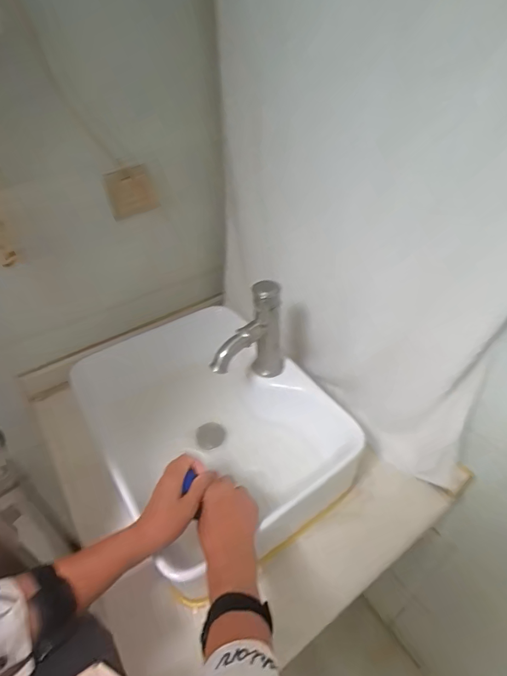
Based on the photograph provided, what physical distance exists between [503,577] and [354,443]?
2.698 feet

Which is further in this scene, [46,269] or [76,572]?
[46,269]

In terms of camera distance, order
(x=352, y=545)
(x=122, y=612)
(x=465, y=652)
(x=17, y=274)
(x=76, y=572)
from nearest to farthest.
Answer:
(x=76, y=572) < (x=122, y=612) < (x=352, y=545) < (x=17, y=274) < (x=465, y=652)

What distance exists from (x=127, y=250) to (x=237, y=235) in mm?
241

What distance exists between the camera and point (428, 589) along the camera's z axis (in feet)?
3.68

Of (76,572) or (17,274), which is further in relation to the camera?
(17,274)

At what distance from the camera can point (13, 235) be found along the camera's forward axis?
0.64 meters

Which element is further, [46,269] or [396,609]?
[396,609]

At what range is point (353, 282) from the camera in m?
0.74

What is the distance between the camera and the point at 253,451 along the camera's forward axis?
27.84 inches

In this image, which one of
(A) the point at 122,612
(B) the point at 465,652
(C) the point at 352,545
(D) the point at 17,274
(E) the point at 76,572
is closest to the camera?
(E) the point at 76,572

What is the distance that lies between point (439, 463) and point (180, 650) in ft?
1.57

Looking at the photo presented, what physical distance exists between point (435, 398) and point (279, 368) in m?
0.27

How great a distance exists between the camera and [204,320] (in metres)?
0.79

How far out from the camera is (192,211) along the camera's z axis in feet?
2.51

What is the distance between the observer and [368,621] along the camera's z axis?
1141mm

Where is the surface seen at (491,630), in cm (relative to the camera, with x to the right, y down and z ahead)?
(64.1, 78.5, 102.7)

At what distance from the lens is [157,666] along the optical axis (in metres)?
0.50

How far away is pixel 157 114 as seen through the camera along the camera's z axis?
73.5 cm

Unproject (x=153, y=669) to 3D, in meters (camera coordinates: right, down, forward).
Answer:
(-0.130, 0.429, 0.494)

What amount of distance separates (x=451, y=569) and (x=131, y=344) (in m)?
1.10

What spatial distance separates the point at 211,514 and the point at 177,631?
17.2 centimetres

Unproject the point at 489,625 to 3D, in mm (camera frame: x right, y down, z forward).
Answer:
(639, 778, 1032)
